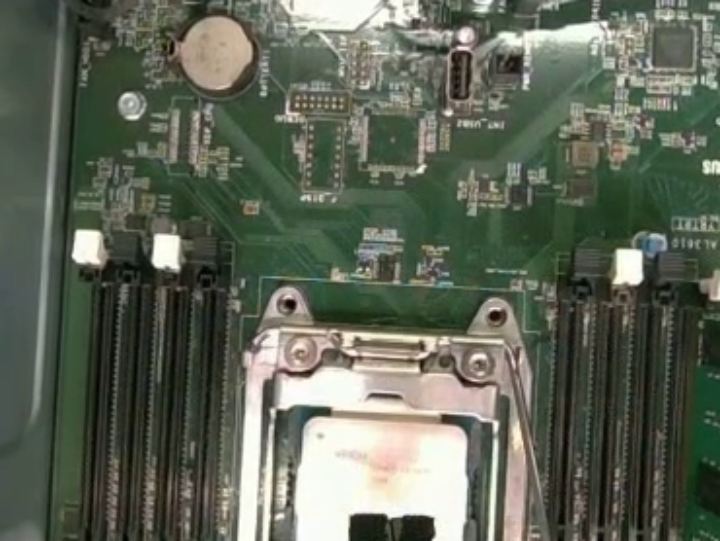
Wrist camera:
distance camera to the cpu cover @ 386,349 ... 202 millimeters.
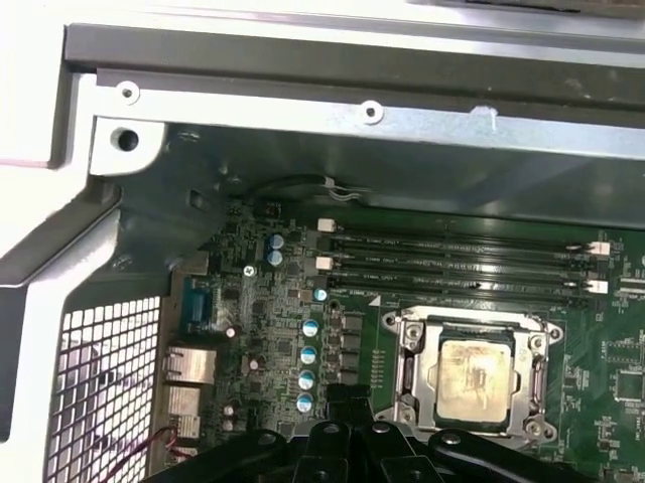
distance camera to the surface at 137,258 ... 129 millimeters.
